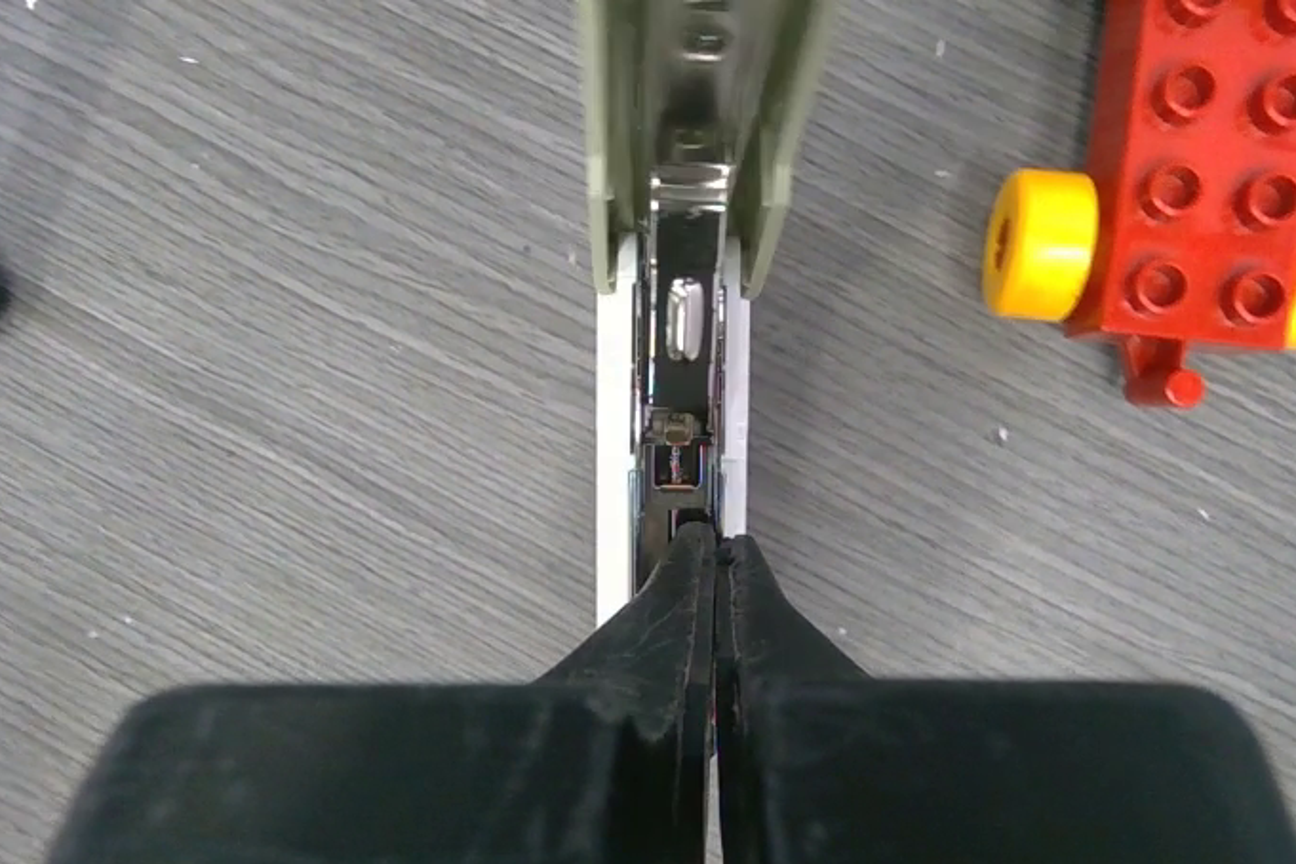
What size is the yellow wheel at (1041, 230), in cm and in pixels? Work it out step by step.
Physical span ≈ 2.5 cm
Edges: (1033, 318), (1047, 172)
Span in pixels = √((1047 - 1033)² + (318 - 172)²) = 147 px
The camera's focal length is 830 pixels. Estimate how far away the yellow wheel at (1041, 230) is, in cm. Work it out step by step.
Distance = focal length × physical span / span in pixels = 830 × 2.5 / 147 = 14.1 cm
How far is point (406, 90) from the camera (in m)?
0.171
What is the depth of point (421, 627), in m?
0.180
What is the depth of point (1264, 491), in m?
0.168
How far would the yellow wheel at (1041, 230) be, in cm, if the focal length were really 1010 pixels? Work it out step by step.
Distance = focal length × physical span / span in pixels = 1010 × 2.5 / 147 = 17.2 cm
